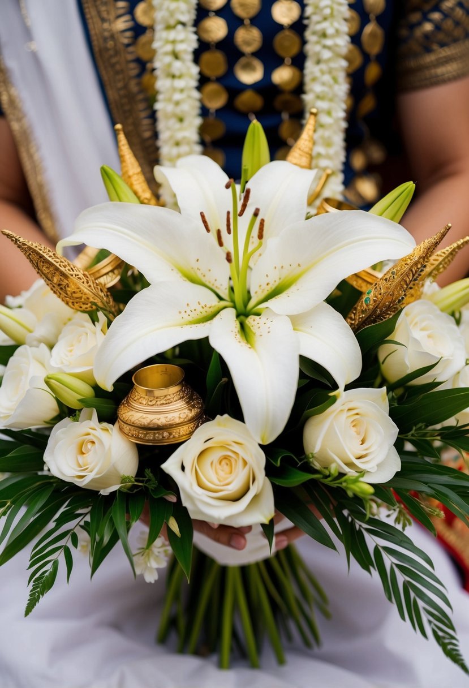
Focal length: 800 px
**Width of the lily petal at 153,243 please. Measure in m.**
Probably around 0.038 m.

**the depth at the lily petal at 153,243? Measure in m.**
0.446 m, roughly.

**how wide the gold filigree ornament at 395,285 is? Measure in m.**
Something like 0.023 m.

